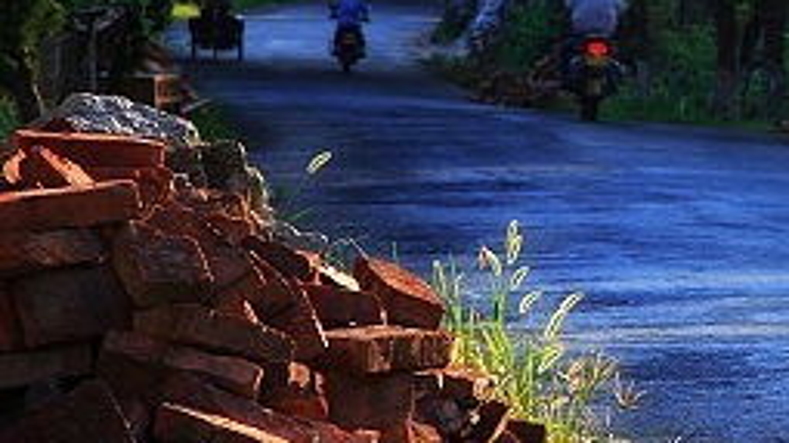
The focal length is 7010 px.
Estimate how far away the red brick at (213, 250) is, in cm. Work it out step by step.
Edges: (158, 206), (242, 283)
Physical size ≈ 24.4 cm
Size in pixels = √((242 − 158)² + (283 − 206)²) = 114 px
Depth = focal length × physical size ÷ size in pixels = 7010 × 24.4 ÷ 114 = 1500.4 cm
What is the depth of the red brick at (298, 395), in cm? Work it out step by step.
Edges: (259, 396), (326, 396)
Physical size ≈ 13.9 cm
Size in pixels = 326 − 259 = 67 px
Depth = focal length × physical size ÷ size in pixels = 7010 × 13.9 ÷ 67 = 1454.3 cm
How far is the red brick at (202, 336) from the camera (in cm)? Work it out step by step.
Edges: (133, 313), (293, 352)
Physical size ≈ 33.8 cm
Size in pixels = √((293 − 133)² + (352 − 313)²) = 165 px
Depth = focal length × physical size ÷ size in pixels = 7010 × 33.8 ÷ 165 = 1436.0 cm
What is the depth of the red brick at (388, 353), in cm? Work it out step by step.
Edges: (324, 350), (454, 350)
Physical size ≈ 28.2 cm
Size in pixels = 454 − 324 = 130 px
Depth = focal length × physical size ÷ size in pixels = 7010 × 28.2 ÷ 130 = 1520.6 cm
